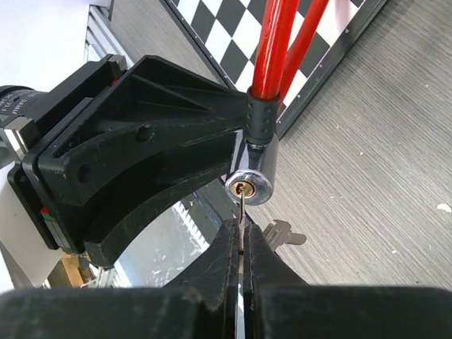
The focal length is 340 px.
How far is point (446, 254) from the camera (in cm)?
28.0
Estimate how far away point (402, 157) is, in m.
0.289
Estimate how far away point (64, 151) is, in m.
0.134
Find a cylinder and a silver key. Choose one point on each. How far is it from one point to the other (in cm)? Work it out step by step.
Cylinder: pixel (251, 175), depth ≈ 16.3 cm
Silver key: pixel (279, 235), depth ≈ 16.9 cm
Difference in the image plane ≈ 3.2 cm
Depth difference = 16.9 - 16.3 = 0.6 cm
Distance = √(difference in the image plane² + depth difference²) = √(3.2² + 0.6²) = 3.3 cm
